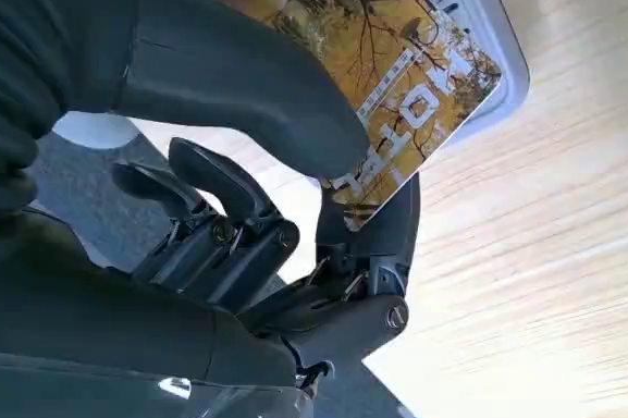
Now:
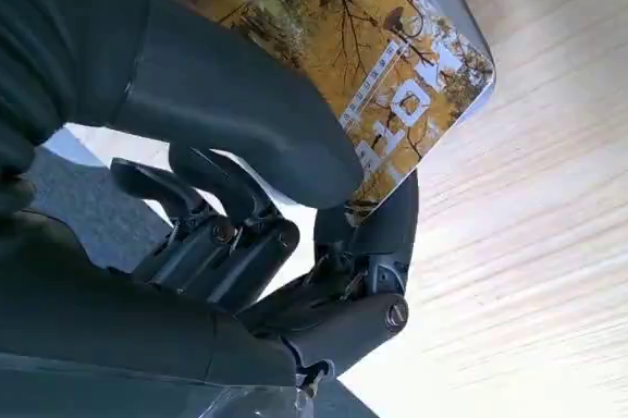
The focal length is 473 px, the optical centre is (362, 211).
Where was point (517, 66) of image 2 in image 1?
[545, 51]
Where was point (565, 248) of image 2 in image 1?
[579, 227]
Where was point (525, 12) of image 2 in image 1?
[550, 1]
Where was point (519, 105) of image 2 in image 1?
[543, 87]
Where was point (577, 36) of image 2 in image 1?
[602, 22]
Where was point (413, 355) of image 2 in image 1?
[427, 329]
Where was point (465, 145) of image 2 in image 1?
[489, 125]
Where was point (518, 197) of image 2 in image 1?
[537, 177]
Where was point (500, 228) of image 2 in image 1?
[518, 206]
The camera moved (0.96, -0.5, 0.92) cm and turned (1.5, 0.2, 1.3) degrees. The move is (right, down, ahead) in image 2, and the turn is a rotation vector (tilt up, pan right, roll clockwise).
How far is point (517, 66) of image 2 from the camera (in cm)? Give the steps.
Match in image 1: (545, 51)
Lens distortion: small
With the camera's turn undone = (545, 51) rotated by (-1.5, -0.2, -1.3) degrees = (538, 61)
Disparity in x = 538 − 517 = 21 px
Pixels from centre = 538 − 362 = 176 px
Depth = (focal length × move right − pixels from centre × move ahead) ÷ disparity = (473 × 0.96 − 176 × 0.92) ÷ 21 = (454.08 − 161.92) ÷ 21 = 292.16 ÷ 21 = 13.9 cm
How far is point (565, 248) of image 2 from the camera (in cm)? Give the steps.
Match in image 1: (579, 227)
Lens distortion: small
With the camera's turn undone = (579, 227) rotated by (-1.5, -0.2, -1.3) degrees = (578, 234)
Disparity in y = 234 − 248 = -14 px
Pixels from centre = 234 − 211 = 23 px
Depth = (focal length × move down − pixels from centre × move ahead) ÷ disparity = (473 × (-0.5) − 23 × 0.92) ÷ (-14) = (-236.5 − 21.16) ÷ (-14) = -257.66 ÷ (-14) = 18.4 cm
